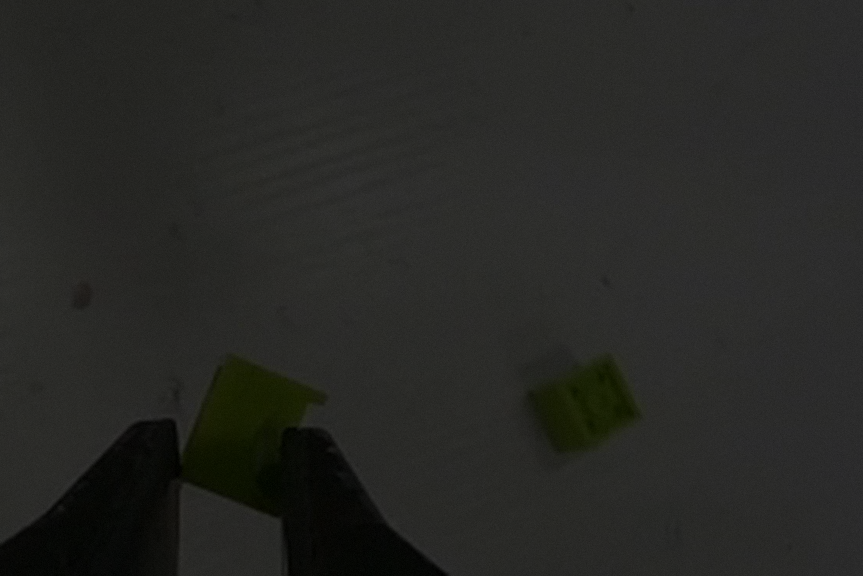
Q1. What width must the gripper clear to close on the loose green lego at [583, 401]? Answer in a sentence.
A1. The estimated width of the loose green lego at [583, 401] is 0.022 m.

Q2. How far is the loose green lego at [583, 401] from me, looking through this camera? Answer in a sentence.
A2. From the viewpoint of this photo, the loose green lego at [583, 401] is 0.265 m away.

